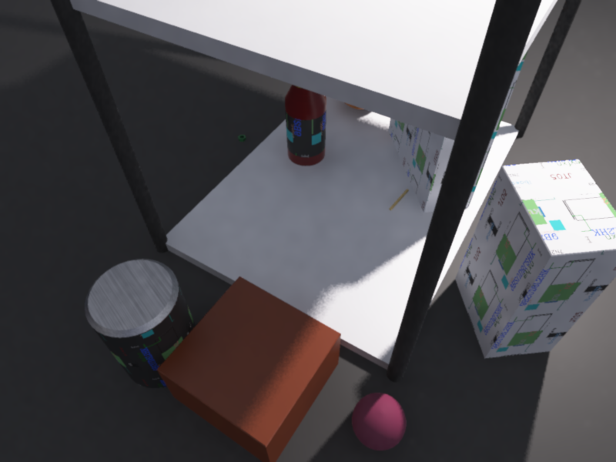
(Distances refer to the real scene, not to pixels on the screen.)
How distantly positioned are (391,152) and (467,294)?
0.232 m

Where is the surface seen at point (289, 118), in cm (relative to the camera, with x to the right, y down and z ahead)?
(-2.2, -13.6, 56.4)

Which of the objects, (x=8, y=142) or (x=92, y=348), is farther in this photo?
(x=8, y=142)

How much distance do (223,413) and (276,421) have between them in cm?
4.1

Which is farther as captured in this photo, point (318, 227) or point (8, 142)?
point (8, 142)

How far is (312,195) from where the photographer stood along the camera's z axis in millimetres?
579

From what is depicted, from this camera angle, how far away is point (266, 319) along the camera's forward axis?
0.413m

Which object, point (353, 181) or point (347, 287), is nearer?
point (347, 287)

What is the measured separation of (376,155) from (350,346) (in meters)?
0.277

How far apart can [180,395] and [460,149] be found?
0.312m

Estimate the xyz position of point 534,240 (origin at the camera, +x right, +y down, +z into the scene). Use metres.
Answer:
(0.167, 0.007, 0.346)

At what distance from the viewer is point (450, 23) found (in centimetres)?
28.3

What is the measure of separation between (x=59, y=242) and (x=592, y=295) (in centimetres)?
55.1

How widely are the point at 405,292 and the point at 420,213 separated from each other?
11.5 cm

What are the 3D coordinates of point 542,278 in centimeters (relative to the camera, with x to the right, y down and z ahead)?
(17.4, 3.5, 34.8)

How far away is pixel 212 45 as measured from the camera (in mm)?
279

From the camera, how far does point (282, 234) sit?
0.539 metres

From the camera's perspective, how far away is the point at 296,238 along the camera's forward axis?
0.535m

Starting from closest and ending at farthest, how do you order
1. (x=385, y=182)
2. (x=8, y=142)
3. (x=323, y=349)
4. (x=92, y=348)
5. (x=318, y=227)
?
(x=323, y=349) → (x=92, y=348) → (x=318, y=227) → (x=385, y=182) → (x=8, y=142)

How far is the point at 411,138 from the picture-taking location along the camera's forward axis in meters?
0.566

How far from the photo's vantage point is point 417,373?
1.460 ft

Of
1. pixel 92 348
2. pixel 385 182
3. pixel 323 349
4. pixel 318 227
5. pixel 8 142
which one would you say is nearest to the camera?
pixel 323 349

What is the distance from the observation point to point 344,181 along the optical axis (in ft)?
1.948
